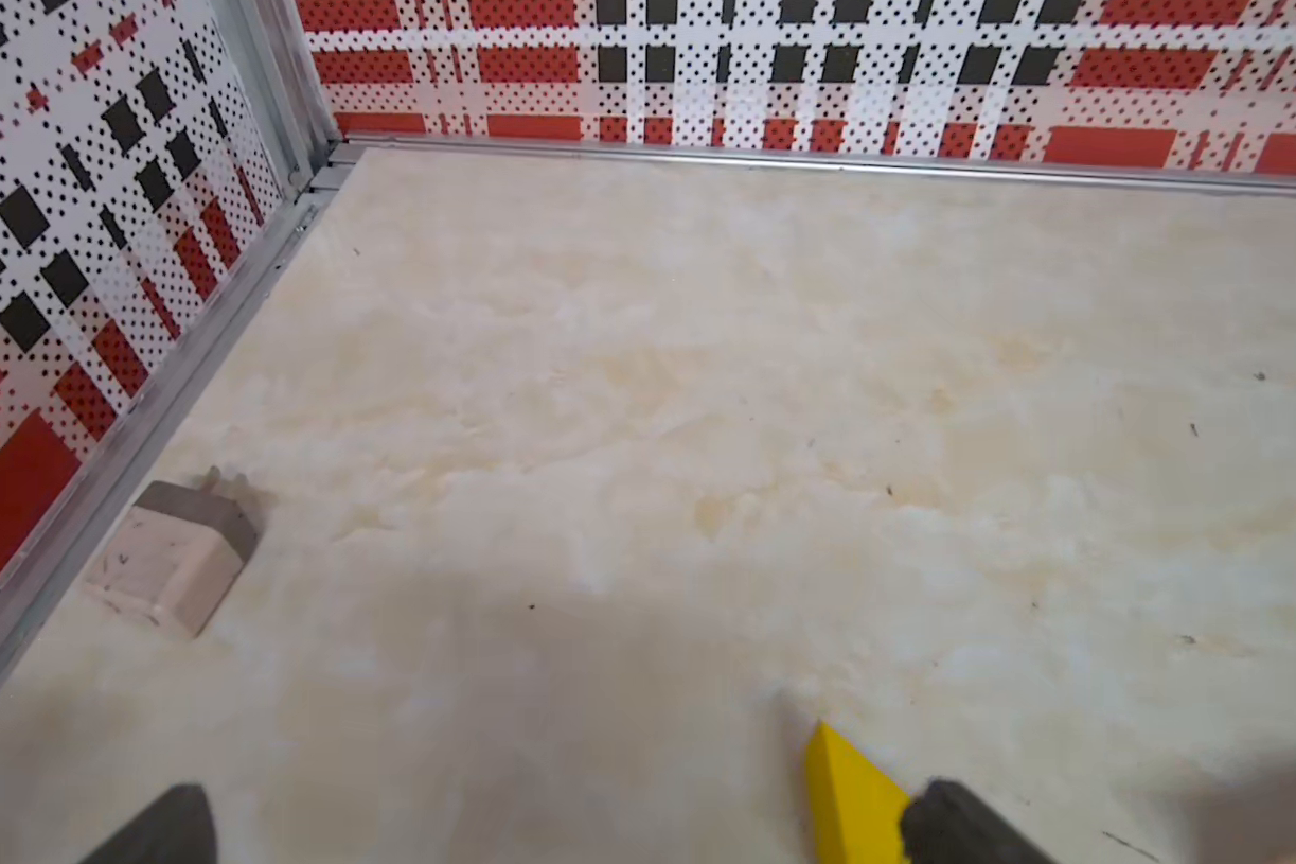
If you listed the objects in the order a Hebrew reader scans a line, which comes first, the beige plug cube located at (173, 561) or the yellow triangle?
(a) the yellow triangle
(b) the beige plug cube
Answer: (a)
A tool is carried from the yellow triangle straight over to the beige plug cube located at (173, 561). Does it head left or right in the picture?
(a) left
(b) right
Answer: (a)
